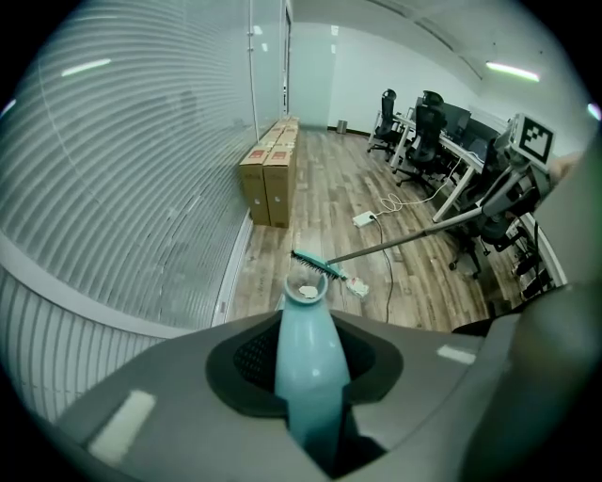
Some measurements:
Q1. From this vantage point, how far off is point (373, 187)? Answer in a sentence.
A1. I'd estimate 1431 millimeters.

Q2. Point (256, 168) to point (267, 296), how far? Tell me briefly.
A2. approx 657 millimeters

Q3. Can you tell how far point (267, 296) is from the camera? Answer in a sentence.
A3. I'd say 704 millimeters.

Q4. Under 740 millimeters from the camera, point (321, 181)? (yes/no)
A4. no

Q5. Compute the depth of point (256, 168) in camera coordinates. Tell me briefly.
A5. Somewhere near 658 millimeters.

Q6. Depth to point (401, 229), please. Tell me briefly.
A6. 1071 millimeters from the camera.

